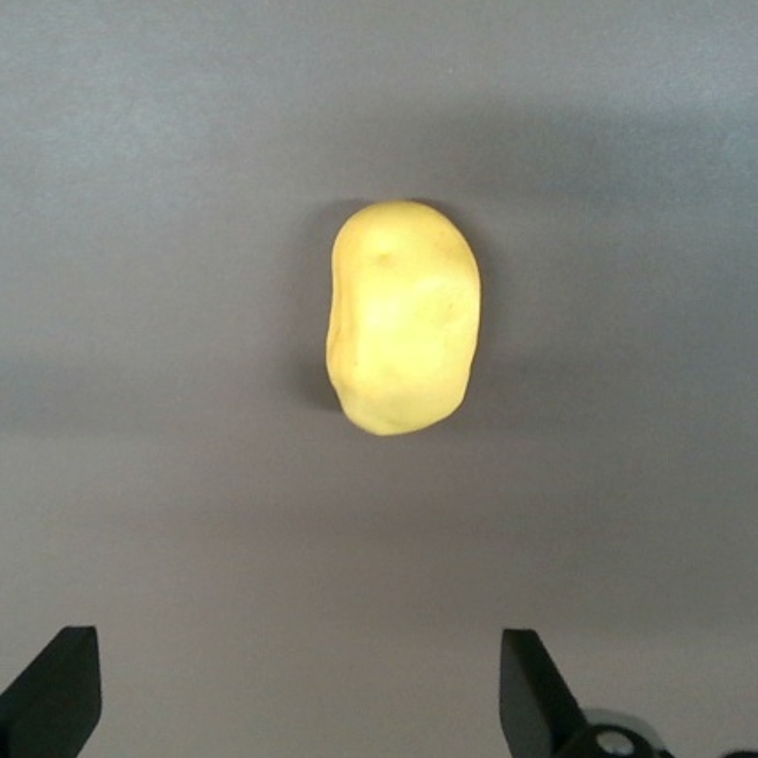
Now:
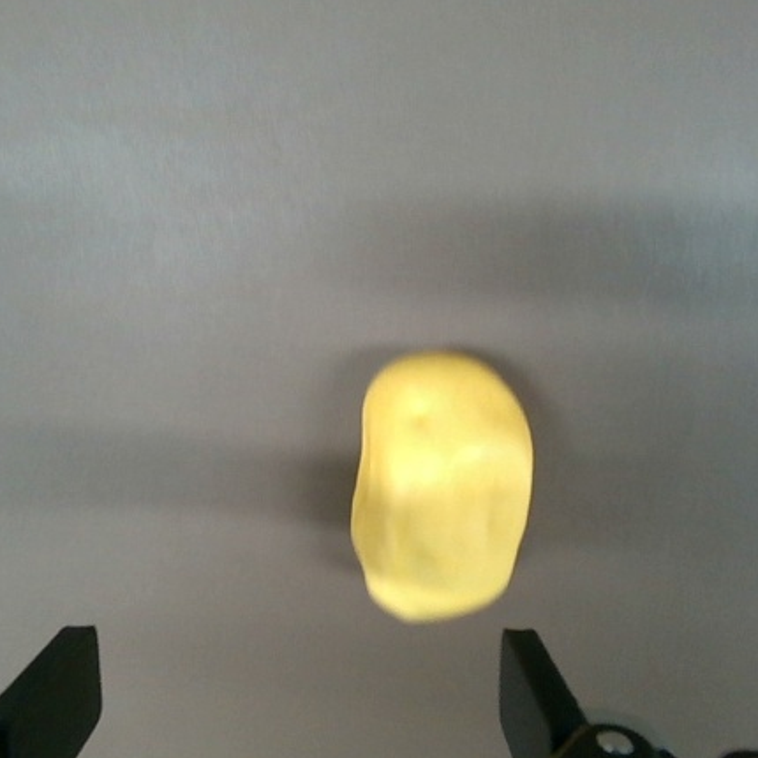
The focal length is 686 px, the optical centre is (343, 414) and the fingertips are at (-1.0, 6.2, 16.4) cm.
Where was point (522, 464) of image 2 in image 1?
[471, 291]
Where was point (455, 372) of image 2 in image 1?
[412, 214]
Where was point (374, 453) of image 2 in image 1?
[345, 288]
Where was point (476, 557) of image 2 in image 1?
[436, 370]
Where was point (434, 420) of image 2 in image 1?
[396, 256]
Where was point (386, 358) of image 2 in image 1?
[351, 211]
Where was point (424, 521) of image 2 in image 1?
[390, 341]
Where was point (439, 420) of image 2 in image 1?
[400, 256]
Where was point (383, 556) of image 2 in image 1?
[356, 377]
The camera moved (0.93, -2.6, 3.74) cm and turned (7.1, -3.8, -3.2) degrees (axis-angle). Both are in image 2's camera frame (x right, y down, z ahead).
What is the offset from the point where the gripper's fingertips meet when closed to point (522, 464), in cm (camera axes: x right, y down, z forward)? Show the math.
In image 1: (471, 291)
Lens distortion: small
With the camera's turn undone = (471, 291) rotated by (-7.1, 3.8, 3.2) degrees = (521, 385)
Disparity in y = 385 - 464 = -79 px
Pixels from centre = 385 - 414 = -29 px
Depth = (focal length · move down - pixels from centre · move ahead) / disparity = (686 · (-2.6) - (-29) · 3.74) / (-79) = (-1783.6 - (-108.46)) / (-79) = -1675.14 / (-79) = 21.2 cm
Right of the camera = (x - centre x) · depth / focal length = (522 - 343) · 21.2 / 686 = 5.5 cm
Down from the camera = (y - centre y) · depth / focal length = (464 - 414) · 21.2 / 686 = 1.5 cm
Offset = (right, down, depth) - fingertips = (5.5, 1.5, 21.2) - (-1.0, 6.2, 16.4) = (6.5, -4.7, 4.8) cm
Would closing now pinch that exact spot? no
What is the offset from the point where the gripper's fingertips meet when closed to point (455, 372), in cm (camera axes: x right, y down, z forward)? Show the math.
In image 1: (412, 214)
Lens distortion: small
With the camera's turn undone = (412, 214) rotated by (-7.1, 3.8, 3.2) degrees = (464, 307)
Disparity in y = 307 - 372 = -65 px
Pixels from centre = 307 - 414 = -107 px
Depth = (focal length · move down - pixels from centre · move ahead) / disparity = (686 · (-2.6) - (-107) · 3.74) / (-65) = (-1783.6 - (-400.18)) / (-65) = -1383.42 / (-65) = 21.3 cm
Right of the camera = (x - centre x) · depth / focal length = (455 - 343) · 21.3 / 686 = 3.5 cm
Down from the camera = (y - centre y) · depth / focal length = (372 - 414) · 21.3 / 686 = -1.3 cm
Offset = (right, down, depth) - fingertips = (3.5, -1.3, 21.3) - (-1.0, 6.2, 16.4) = (4.5, -7.5, 4.9) cm
Would closing now pinch that exact spot? no
